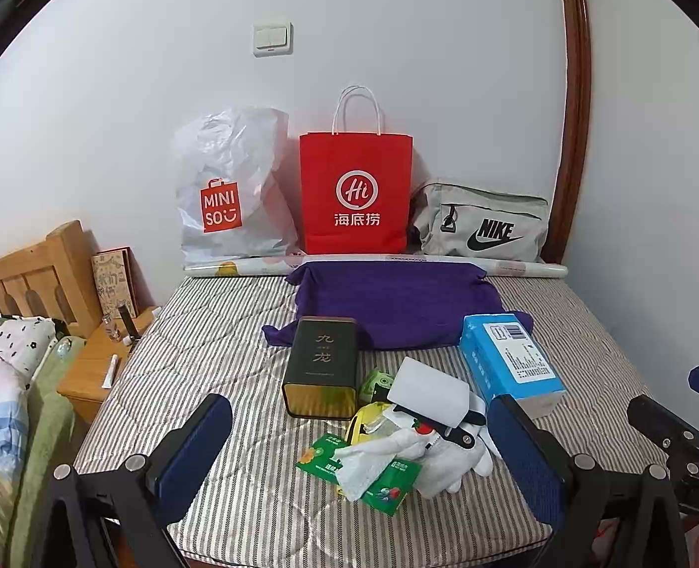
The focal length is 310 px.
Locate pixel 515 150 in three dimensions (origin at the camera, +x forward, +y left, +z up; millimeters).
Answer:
(683, -440, 370)

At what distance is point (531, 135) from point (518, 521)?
2.821 feet

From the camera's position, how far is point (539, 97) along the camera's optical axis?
0.599 meters

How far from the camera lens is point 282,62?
55.4 centimetres

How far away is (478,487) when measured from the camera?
0.808 feet

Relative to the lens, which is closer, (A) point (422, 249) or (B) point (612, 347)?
(B) point (612, 347)

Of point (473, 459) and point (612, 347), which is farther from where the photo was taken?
point (612, 347)

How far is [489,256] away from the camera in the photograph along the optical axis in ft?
2.083

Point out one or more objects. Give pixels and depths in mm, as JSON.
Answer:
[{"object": "purple towel", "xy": [390, 302], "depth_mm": 535}, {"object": "white Miniso plastic bag", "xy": [231, 198], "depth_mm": 543}, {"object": "striped mattress", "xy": [226, 342], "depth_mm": 444}, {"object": "white sponge block", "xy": [430, 392], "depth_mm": 280}, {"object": "blue tissue pack", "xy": [510, 357], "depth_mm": 334}, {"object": "grey Nike bag", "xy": [485, 227], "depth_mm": 624}]

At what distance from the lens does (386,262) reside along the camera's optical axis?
1.960 ft

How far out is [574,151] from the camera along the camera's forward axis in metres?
0.635

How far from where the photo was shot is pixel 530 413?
0.301 m

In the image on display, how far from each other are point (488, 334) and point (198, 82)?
0.802 metres

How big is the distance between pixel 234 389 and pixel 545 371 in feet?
1.307

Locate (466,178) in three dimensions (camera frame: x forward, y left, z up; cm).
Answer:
(72.4, -29.9, 28.1)

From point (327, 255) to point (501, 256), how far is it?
390 mm

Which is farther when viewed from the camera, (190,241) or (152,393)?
(190,241)

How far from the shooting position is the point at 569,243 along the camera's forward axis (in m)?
0.740
